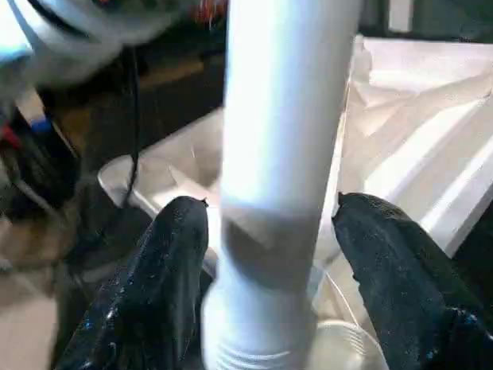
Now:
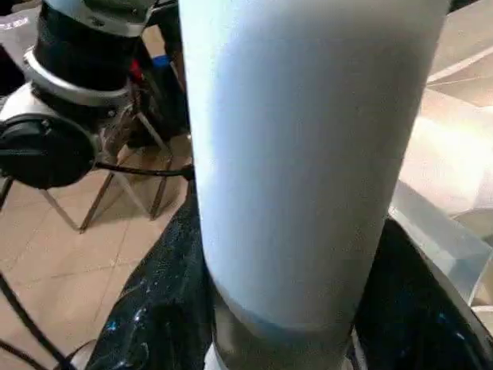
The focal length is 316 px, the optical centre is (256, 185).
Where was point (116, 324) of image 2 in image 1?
on the gripper
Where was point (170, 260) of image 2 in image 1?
on the gripper
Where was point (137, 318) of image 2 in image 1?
on the gripper
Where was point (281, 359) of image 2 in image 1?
out of view
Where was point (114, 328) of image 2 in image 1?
on the gripper
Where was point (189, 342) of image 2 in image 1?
on the gripper
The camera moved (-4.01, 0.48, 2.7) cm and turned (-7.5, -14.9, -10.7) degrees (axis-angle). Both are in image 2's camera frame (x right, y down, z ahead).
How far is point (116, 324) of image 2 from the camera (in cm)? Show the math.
Same point in image 1: it moves with the camera, so can't triangulate
Estimated depth ≈ 5.3 cm
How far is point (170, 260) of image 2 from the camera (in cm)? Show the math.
Same point in image 1: it moves with the camera, so can't triangulate
Estimated depth ≈ 6.3 cm
